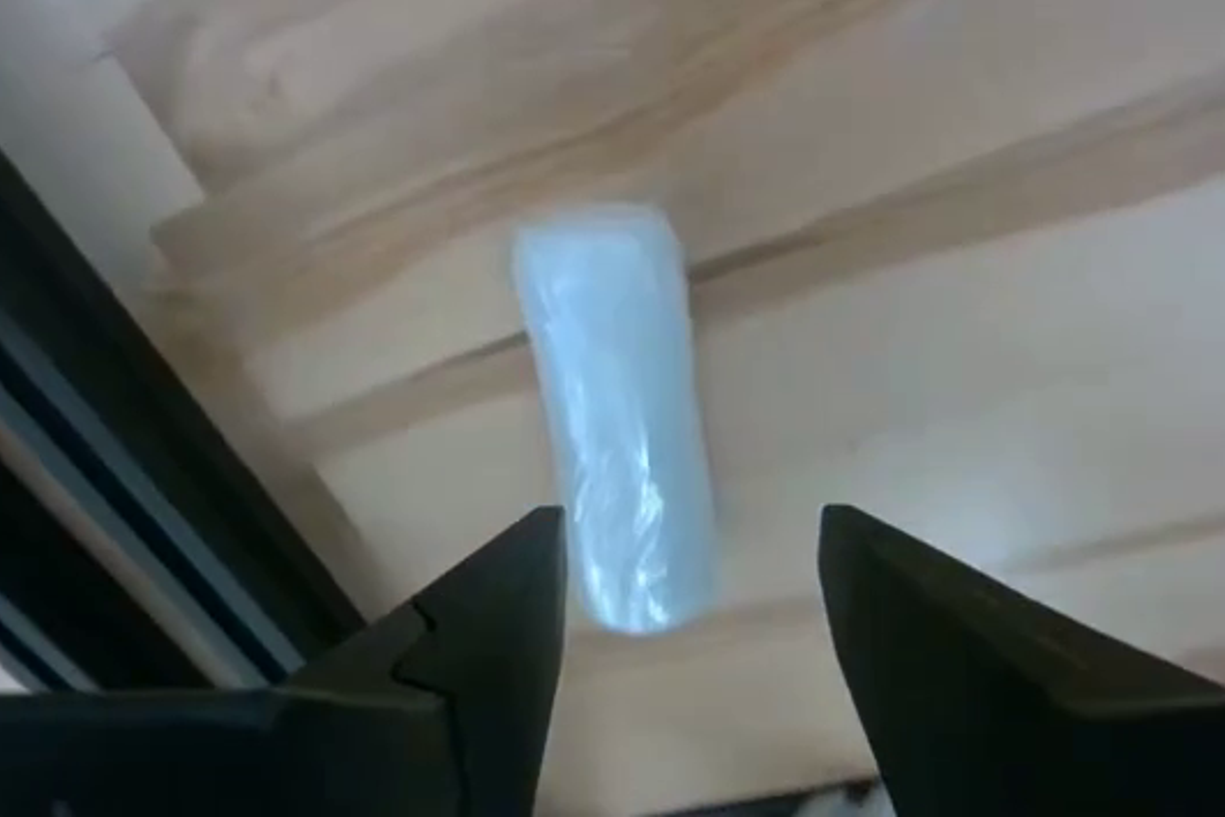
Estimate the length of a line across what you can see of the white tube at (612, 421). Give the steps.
Real size: about 2.4 cm
Endpoints: (549, 434), (696, 405)
Size in the image = sqrt((696 - 549)^2 + (434 - 405)^2) = 150 px
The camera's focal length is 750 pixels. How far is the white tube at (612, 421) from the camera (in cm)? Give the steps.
Distance = focal length * real size / size in the image = 750 * 2.4 / 150 = 12.0 cm
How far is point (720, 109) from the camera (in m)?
0.114
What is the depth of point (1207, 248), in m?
0.121
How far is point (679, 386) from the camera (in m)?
0.116
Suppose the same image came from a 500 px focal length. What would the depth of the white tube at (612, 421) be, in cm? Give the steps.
Distance = focal length * real size / size in the image = 500 * 2.4 / 150 = 8.0 cm
